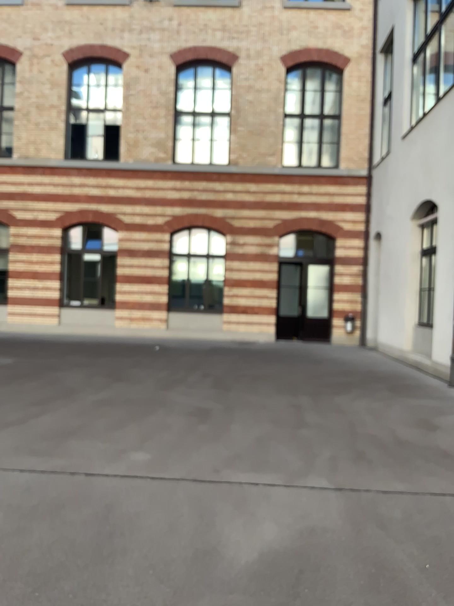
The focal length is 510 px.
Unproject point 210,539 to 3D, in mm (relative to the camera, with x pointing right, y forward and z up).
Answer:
(-95, 2791, -1298)

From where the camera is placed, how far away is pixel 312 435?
4.81m

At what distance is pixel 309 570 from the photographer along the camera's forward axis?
8.32ft

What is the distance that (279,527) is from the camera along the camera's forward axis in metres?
2.96

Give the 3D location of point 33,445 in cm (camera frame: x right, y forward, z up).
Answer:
(-157, 412, -116)

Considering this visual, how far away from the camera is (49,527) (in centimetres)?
284

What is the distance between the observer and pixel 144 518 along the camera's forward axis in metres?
2.99

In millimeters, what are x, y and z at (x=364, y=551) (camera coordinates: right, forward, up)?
(725, 2727, -1331)

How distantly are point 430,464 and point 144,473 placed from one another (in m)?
2.31

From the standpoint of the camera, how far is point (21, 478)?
3.50 m

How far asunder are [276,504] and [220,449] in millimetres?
1111

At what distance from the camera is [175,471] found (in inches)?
149

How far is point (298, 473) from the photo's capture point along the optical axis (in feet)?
12.6

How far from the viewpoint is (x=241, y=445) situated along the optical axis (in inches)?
176
